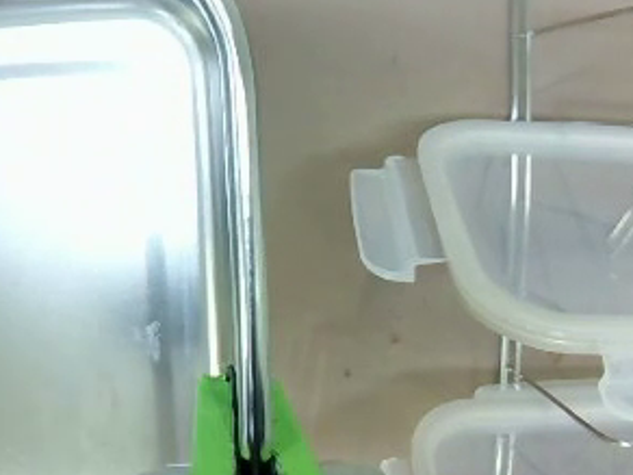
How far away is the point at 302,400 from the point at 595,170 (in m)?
0.169

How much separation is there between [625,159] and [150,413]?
0.243 meters

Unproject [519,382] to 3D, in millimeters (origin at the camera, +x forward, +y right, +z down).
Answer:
(361, 96, 68)

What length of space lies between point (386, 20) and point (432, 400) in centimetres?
17.1

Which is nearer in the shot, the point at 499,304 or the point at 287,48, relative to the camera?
the point at 499,304

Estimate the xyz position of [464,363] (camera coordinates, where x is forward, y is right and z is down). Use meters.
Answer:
(0.356, 0.069, 0.058)

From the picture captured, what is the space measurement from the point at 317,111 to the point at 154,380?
0.136 metres

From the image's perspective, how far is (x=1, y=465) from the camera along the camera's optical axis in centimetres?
34.0

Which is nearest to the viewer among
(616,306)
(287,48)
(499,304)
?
(499,304)

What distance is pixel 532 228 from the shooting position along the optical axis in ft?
1.143

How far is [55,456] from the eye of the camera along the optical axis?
1.116ft

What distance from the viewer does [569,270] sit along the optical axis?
1.157 ft

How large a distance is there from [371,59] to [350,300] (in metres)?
0.105

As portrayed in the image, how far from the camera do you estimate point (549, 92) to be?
0.340 meters

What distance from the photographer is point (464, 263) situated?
21.6cm

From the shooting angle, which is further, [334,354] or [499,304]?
[334,354]

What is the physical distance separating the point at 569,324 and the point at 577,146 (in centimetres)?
16.1

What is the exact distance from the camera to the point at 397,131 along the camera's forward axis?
0.338 meters

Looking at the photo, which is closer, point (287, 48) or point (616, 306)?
point (287, 48)

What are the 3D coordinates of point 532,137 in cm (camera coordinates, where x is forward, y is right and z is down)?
(33.2, 9.4, -4.2)

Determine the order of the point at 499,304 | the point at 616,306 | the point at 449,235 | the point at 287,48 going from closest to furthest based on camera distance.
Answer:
1. the point at 499,304
2. the point at 449,235
3. the point at 287,48
4. the point at 616,306

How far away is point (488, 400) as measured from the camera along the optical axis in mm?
350

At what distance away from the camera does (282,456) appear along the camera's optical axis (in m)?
0.140
